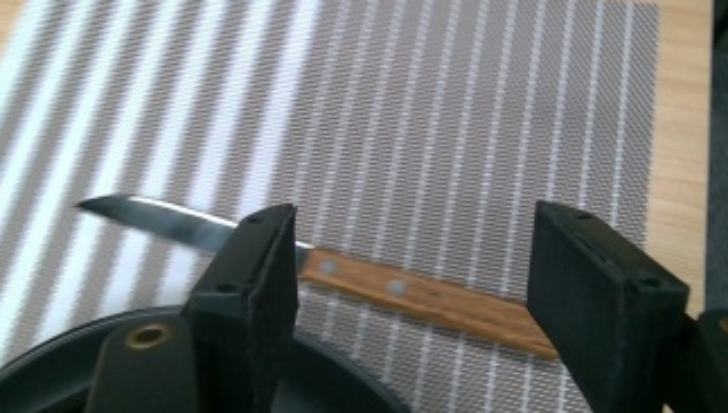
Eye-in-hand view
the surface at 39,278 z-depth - 21 cm
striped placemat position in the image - 348,104
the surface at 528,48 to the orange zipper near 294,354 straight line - no orange zipper visible
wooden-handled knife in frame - yes
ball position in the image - no ball in view
